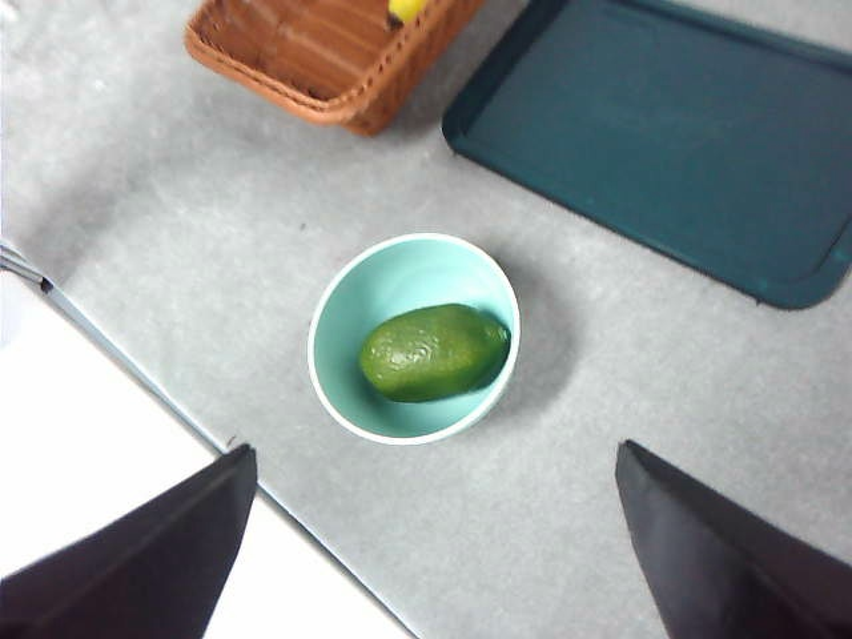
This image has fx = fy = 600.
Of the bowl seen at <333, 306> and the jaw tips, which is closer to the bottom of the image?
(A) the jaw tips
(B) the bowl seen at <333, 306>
A

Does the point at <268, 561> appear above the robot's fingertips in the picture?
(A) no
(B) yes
A

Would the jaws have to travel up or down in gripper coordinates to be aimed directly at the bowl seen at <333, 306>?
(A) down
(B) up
A

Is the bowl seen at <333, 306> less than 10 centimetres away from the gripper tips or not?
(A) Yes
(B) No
B

